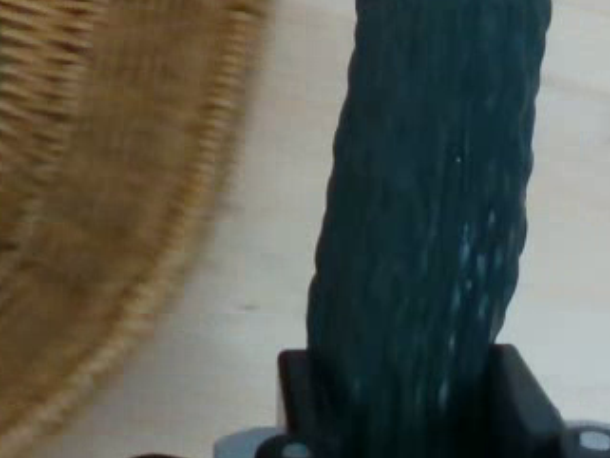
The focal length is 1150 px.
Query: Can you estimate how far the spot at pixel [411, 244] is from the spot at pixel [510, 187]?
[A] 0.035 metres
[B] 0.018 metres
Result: B
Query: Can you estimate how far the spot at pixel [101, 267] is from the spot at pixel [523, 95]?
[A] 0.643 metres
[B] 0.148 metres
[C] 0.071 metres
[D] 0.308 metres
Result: B
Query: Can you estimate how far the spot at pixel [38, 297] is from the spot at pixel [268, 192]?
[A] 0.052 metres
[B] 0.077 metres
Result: B
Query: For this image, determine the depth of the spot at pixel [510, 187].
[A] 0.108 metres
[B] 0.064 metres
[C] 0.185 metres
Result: C
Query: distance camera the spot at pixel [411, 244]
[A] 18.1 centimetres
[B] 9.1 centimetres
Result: A
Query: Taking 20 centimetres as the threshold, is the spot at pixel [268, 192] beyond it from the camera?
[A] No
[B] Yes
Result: B
